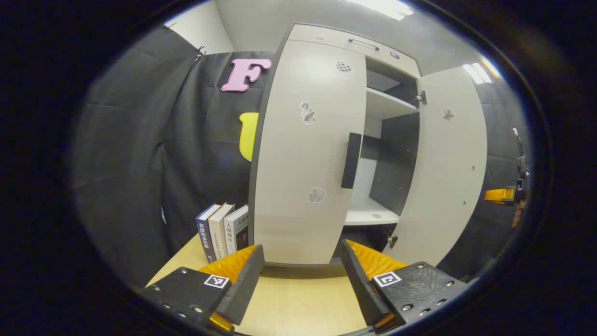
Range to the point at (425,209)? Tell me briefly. Close to 342 millimeters.
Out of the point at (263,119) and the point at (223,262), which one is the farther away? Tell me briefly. The point at (263,119).
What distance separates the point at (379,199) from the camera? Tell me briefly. 659 millimeters, roughly.
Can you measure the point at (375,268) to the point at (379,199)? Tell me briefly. I'd say 671 millimeters.
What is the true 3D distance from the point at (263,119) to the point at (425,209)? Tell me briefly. Estimated: 560 millimeters.
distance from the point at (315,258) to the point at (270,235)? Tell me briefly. Looks like 187 millimeters.
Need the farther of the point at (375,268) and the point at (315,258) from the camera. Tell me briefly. Farther: the point at (315,258)
